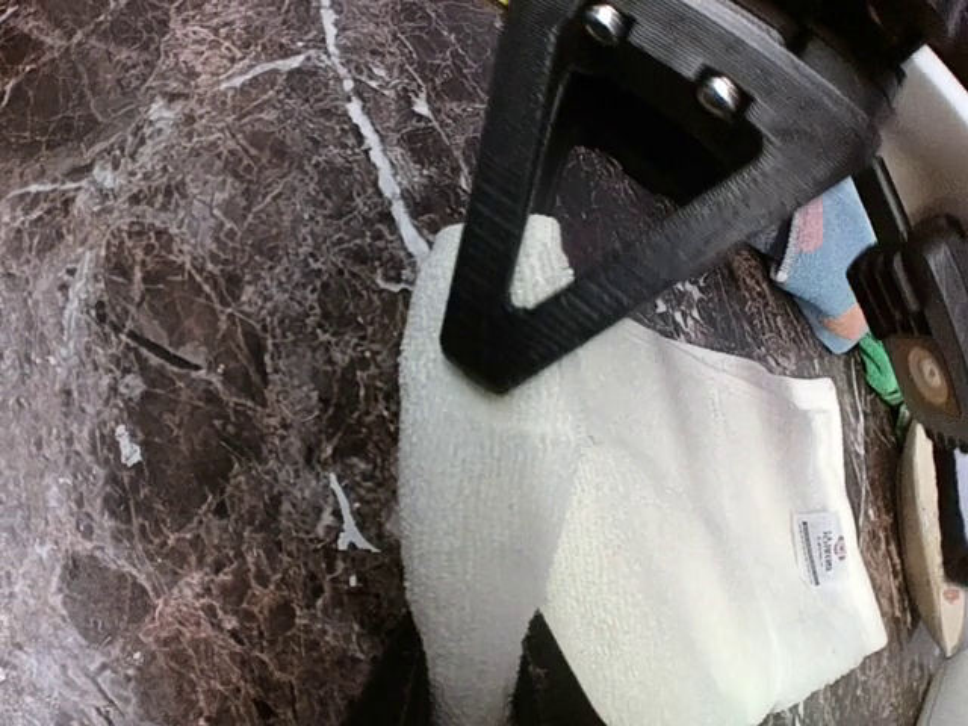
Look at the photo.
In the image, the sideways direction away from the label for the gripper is left.
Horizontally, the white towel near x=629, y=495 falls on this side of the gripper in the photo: right
